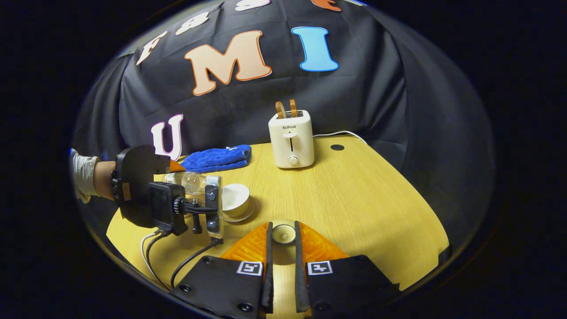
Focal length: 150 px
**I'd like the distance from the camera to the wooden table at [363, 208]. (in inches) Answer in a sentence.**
The depth is 9.7 inches.

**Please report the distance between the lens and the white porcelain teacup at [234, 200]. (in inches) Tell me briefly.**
10.6 inches or so.

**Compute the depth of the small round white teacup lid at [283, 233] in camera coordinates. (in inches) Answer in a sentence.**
The depth is 5.0 inches.

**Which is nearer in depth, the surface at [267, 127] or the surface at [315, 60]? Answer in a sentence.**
That's the surface at [315, 60].

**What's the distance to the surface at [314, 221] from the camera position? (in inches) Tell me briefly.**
9.7 inches or so.

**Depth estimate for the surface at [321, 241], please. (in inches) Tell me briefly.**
4.0 inches or so.

